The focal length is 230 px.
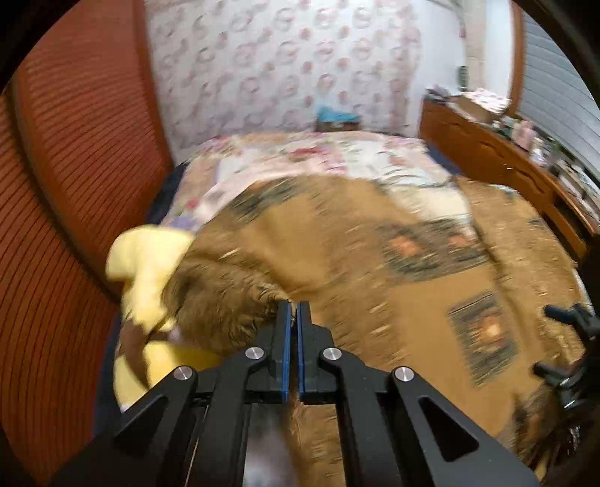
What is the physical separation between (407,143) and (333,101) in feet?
2.644

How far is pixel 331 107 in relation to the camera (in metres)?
1.676

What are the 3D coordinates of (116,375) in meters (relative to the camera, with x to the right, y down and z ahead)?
(-0.272, 0.188, 0.237)

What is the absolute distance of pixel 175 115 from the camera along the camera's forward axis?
153.2cm

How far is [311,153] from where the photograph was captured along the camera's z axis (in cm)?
107.2

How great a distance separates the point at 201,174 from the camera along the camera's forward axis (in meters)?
0.877

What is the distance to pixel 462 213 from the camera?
1.015 feet

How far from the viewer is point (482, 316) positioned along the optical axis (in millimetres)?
190

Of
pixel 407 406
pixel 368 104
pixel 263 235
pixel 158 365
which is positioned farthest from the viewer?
pixel 368 104

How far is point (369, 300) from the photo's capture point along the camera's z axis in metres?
0.194

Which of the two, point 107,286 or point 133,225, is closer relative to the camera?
point 107,286

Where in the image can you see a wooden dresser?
(499, 157)

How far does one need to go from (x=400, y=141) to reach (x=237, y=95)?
129.4cm

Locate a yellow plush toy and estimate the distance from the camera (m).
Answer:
(150, 269), 0.316 m

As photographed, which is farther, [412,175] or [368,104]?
[368,104]

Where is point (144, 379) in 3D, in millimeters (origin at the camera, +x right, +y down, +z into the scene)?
(-201, 170, 228)

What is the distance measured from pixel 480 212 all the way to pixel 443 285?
0.217 m

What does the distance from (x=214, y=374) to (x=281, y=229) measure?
0.156 meters

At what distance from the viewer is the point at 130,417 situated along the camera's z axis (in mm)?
41

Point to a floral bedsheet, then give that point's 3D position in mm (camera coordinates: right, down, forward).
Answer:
[319,157], at (119, -452, 1039)
